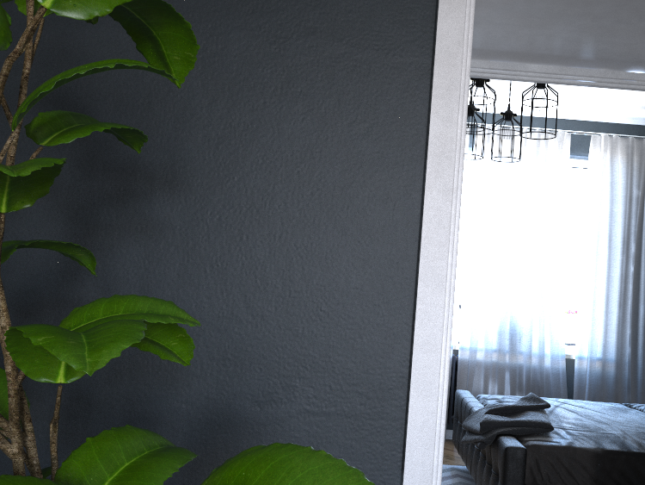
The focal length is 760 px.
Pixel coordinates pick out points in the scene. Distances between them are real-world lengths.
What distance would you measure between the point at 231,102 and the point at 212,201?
28cm

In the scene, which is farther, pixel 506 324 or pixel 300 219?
pixel 506 324

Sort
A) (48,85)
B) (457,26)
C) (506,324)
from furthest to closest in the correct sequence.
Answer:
(506,324)
(457,26)
(48,85)

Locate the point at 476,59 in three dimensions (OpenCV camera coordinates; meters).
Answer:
(0.62, -0.73, 3.03)

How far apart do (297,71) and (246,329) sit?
28.7 inches

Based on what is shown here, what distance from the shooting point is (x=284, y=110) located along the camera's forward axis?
213cm

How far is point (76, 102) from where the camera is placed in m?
2.16

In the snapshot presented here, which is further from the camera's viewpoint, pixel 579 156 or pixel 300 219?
pixel 579 156

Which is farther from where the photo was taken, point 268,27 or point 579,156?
point 579,156

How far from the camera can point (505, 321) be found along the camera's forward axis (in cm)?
650

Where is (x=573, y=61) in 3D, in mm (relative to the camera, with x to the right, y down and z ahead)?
(983, -709, 2929)

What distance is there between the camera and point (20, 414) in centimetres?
108

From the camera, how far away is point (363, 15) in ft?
7.00

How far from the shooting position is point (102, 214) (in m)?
2.14

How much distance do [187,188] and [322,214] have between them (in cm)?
38

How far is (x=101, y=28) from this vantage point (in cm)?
217

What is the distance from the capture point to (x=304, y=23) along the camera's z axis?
2.14 metres

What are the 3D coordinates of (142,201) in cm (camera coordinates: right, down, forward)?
(-50, -11, 214)

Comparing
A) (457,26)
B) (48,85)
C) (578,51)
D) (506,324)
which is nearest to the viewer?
(48,85)

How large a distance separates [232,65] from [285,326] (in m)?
0.74

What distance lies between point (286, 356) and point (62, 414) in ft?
2.05

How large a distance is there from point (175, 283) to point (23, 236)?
440 millimetres

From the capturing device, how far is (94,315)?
1082mm
